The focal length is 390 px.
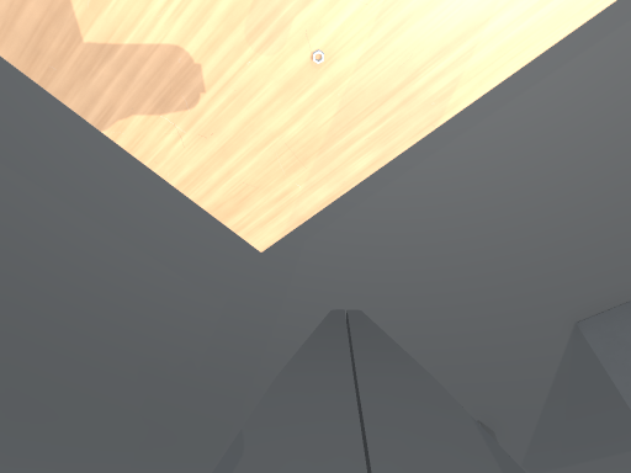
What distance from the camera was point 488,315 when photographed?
61.13 inches

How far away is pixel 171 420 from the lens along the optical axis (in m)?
2.151

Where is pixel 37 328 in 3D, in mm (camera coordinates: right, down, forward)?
(-1157, 382, 1606)

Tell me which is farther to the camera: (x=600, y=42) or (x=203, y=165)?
(x=600, y=42)

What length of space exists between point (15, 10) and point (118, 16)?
0.085 meters

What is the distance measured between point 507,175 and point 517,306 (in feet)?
2.082

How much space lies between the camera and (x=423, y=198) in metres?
1.185

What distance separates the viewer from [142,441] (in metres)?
2.331

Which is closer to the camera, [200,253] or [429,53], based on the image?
[429,53]

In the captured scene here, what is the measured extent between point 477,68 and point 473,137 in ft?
2.512

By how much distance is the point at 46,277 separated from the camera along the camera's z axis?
1410 mm

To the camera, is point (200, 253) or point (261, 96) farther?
point (200, 253)

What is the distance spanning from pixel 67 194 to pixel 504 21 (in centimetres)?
124.8

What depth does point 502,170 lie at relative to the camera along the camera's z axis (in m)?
1.120

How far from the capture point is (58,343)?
1674 mm

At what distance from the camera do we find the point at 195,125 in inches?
15.25

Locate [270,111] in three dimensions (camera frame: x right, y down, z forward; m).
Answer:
(-0.044, -0.123, 0.378)
